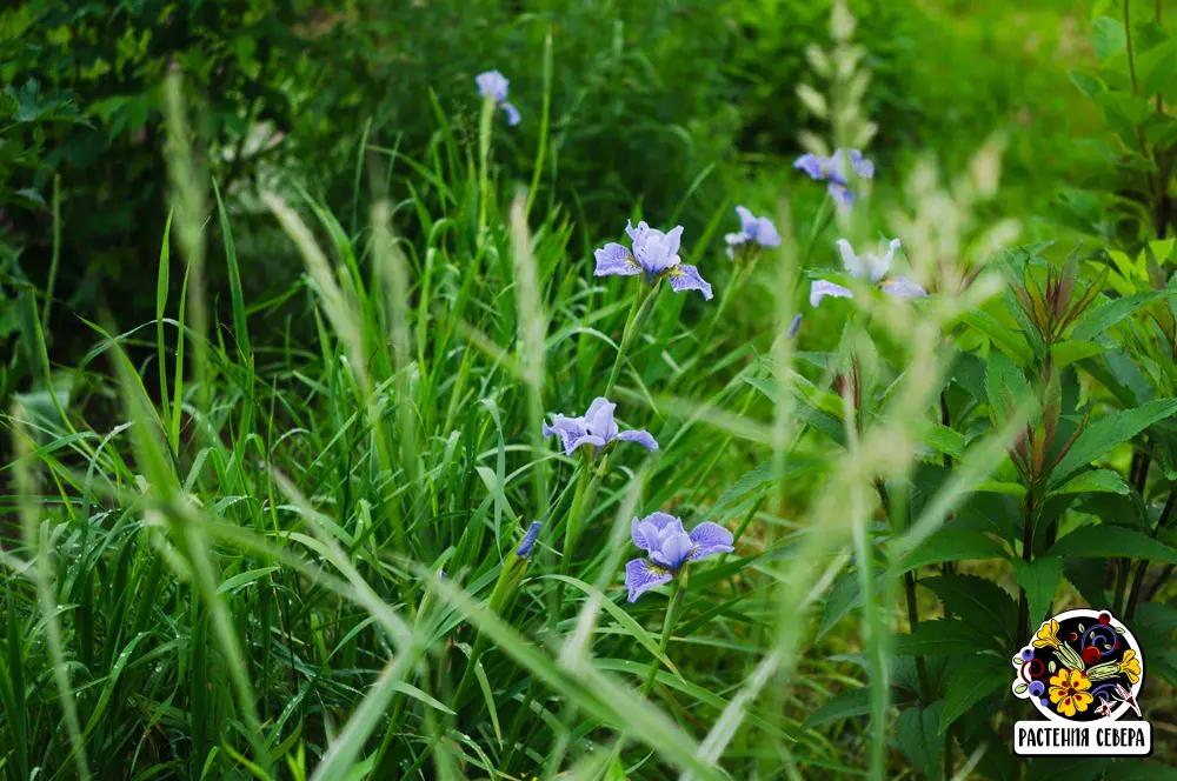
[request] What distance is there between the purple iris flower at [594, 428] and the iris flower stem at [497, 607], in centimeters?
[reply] 13.1 centimetres
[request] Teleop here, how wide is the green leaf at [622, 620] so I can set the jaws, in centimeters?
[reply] 0.9 centimetres
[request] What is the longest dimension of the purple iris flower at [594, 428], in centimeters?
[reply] 7.2 centimetres
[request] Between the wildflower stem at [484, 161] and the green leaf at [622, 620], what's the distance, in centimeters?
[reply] 65.4 centimetres
